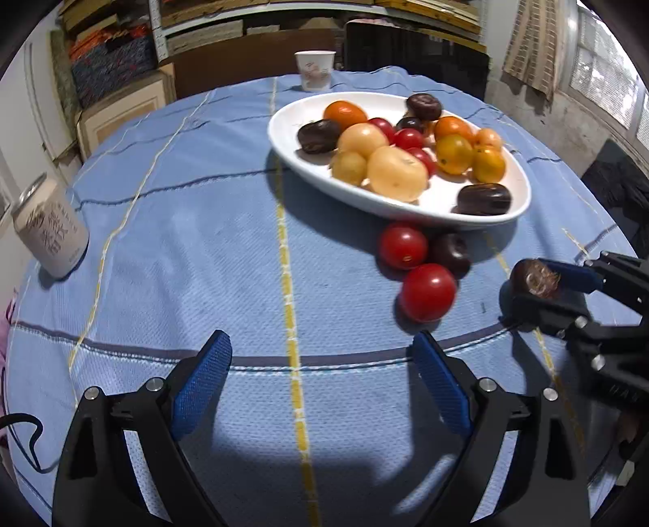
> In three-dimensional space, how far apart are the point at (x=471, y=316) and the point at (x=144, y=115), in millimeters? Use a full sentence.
The segment joining the point at (x=471, y=316) and the point at (x=144, y=115) has a length of 719 millimeters.
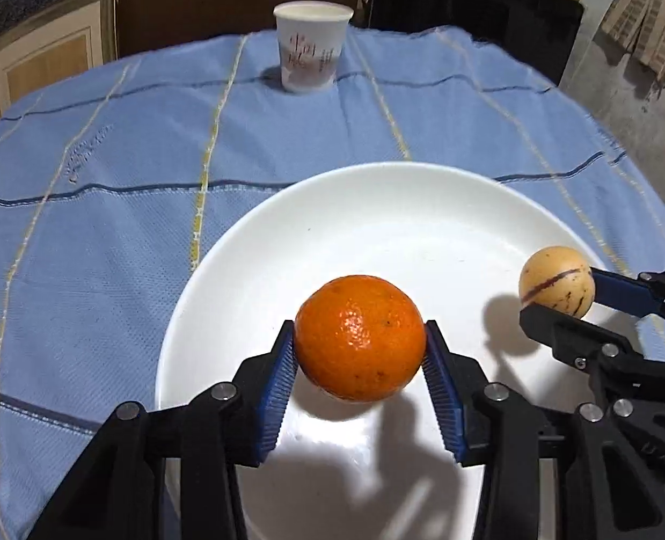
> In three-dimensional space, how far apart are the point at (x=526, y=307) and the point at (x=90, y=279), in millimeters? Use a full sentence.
The segment joining the point at (x=526, y=307) and the point at (x=90, y=279) has a length of 238 millimeters.
